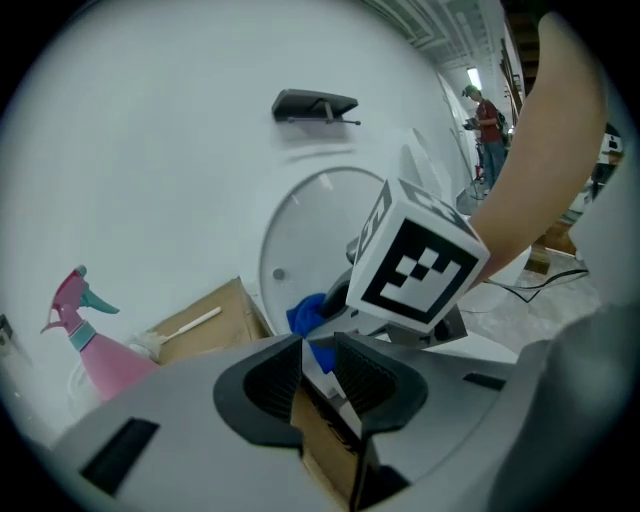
the spot at (272, 136) camera depth:
366 millimeters.
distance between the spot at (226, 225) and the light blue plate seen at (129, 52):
No light blue plate in this image.
the spot at (284, 259) distance to camera:
194 millimeters.
lid (x, y):
(309, 230)
cloth pixel:
(305, 316)
